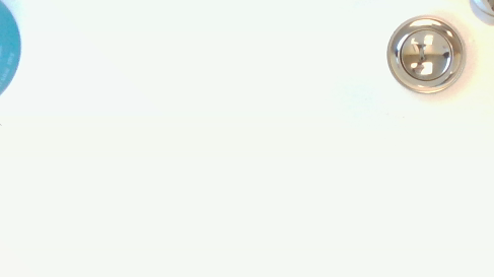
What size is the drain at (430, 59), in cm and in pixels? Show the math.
Real size ≈ 4.9 cm
Opposite edges: (398, 28), (453, 82)
Size in pixels = √((453 - 398)² + (82 - 28)²) = 77 px
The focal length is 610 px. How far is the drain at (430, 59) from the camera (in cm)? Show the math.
Depth = focal length · real size / size in pixels = 610 · 4.9 / 77 = 38.8 cm
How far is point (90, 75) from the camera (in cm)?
40.0
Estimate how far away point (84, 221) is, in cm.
39.4
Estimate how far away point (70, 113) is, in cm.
39.9
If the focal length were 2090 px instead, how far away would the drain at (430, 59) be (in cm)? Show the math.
Depth = focal length · real size / size in pixels = 2090 · 4.9 / 77 = 133.0 cm
